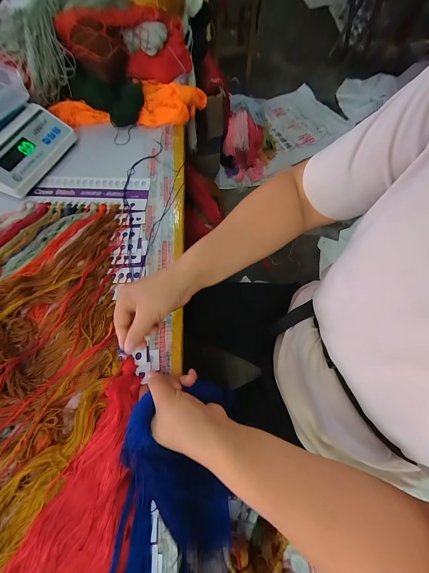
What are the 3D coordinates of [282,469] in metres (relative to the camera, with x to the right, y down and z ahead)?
(0.071, 0.190, 0.237)

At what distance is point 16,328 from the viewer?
0.33 m

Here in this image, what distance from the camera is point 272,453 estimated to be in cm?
24.6

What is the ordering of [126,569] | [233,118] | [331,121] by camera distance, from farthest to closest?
1. [331,121]
2. [233,118]
3. [126,569]

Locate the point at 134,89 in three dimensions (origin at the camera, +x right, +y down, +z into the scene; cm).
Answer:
(-17.8, -43.6, 50.4)

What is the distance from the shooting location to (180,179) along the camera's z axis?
1.566 feet

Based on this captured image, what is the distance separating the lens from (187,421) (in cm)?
23.1

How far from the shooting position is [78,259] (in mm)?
383

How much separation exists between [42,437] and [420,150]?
49.9 cm

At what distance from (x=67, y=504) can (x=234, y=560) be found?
0.64 m

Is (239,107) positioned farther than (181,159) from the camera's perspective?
Yes

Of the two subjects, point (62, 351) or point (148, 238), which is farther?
point (148, 238)

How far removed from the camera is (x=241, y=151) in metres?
1.21

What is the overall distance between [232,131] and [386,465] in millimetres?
1383

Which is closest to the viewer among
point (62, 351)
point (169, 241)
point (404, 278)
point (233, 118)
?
point (404, 278)

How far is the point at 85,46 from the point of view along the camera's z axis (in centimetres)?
43.6

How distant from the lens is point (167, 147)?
51.9 centimetres

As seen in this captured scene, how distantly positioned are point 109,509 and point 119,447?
0.06 metres

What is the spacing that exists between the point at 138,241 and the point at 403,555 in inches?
18.78

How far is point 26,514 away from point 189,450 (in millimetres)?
208

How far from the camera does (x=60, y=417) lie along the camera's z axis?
297 millimetres

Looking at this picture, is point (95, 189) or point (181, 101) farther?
point (181, 101)

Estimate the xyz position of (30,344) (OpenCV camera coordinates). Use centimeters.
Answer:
(-26.7, 8.4, 33.1)
